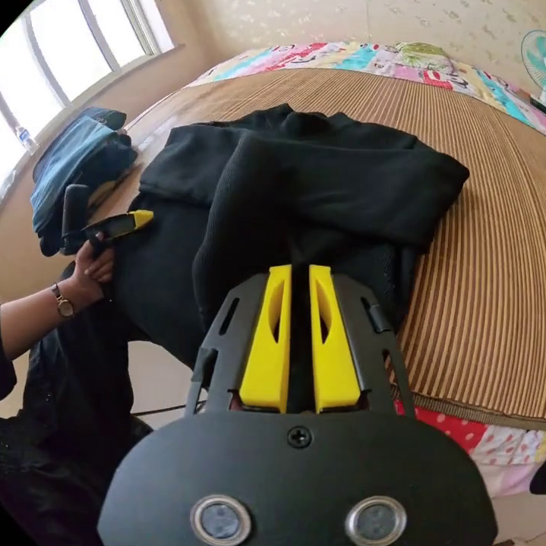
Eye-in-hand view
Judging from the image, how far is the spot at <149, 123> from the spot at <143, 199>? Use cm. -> 74.6 centimetres
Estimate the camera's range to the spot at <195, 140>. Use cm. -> 37.6 centimetres
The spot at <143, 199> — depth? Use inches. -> 15.2 inches
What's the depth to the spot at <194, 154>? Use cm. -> 36.4 centimetres
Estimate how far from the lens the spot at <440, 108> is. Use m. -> 0.356 metres
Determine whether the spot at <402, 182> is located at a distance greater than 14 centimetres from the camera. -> yes
